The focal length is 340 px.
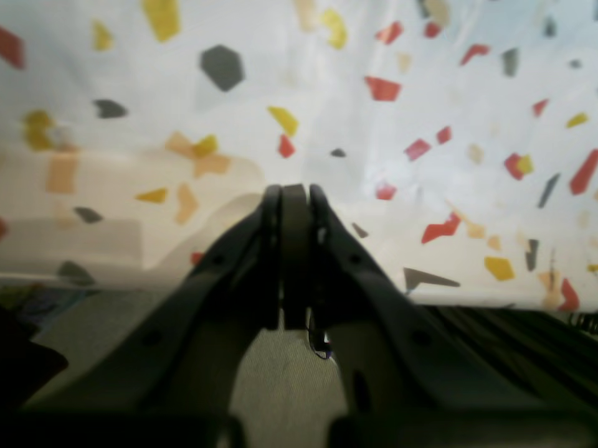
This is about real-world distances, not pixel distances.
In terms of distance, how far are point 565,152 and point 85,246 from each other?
19.1cm

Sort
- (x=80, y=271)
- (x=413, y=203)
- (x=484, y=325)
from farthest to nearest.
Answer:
(x=484, y=325), (x=413, y=203), (x=80, y=271)

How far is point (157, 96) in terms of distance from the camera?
0.11m

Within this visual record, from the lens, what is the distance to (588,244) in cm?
15.5

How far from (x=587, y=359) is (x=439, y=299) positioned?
0.751ft

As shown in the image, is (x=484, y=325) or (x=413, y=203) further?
(x=484, y=325)

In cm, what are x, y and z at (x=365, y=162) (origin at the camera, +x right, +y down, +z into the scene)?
(2.5, -2.3, 12.9)

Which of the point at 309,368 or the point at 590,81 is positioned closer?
the point at 590,81

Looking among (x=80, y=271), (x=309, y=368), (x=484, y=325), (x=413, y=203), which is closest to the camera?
(x=80, y=271)

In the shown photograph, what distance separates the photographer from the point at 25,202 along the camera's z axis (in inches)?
4.17

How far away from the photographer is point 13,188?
105 mm

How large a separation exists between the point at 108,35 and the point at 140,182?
1.83 inches

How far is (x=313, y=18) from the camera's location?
0.377 ft

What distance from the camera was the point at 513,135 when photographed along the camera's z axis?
0.458 ft

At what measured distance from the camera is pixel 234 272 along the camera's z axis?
0.08 metres

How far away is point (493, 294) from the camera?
0.14 meters

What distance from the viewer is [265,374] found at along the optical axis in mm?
1011

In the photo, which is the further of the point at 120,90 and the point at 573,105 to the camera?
the point at 573,105

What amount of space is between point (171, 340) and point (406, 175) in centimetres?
10.5

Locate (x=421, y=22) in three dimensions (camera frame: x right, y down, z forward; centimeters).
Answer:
(4.3, -7.2, 12.2)

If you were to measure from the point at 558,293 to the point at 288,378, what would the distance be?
0.99 m

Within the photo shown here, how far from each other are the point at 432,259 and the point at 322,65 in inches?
3.35

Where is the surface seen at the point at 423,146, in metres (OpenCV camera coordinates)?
(0.048, -0.030, 0.132)
